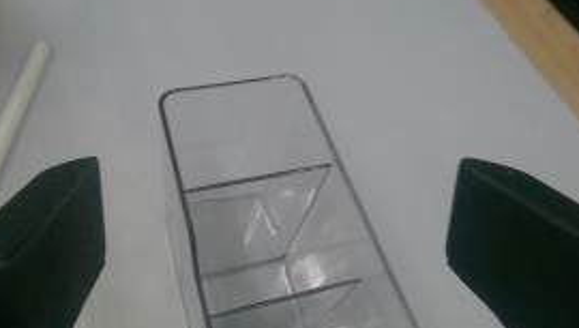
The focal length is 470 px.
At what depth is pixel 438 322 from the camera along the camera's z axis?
0.264 metres

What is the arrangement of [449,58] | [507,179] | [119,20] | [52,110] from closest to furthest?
[507,179]
[52,110]
[119,20]
[449,58]

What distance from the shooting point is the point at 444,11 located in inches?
16.65

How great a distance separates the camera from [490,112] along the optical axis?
36.3 centimetres

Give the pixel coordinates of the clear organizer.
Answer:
[286, 251]

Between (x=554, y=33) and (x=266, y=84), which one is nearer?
(x=266, y=84)

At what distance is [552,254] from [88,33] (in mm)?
330

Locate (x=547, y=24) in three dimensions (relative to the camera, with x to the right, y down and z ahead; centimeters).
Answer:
(24.3, -13.3, 47.6)

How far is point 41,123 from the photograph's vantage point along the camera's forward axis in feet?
0.906

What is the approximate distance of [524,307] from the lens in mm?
85

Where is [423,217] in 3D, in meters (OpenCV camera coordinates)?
(0.080, 0.033, 0.300)

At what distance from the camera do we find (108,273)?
236 millimetres

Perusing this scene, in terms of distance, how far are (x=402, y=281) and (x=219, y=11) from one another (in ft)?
0.789

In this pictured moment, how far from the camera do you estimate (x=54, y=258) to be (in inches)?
2.70

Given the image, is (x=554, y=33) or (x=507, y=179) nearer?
(x=507, y=179)

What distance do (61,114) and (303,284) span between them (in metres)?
0.183

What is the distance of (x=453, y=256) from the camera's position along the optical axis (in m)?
0.101

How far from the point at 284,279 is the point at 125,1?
248mm
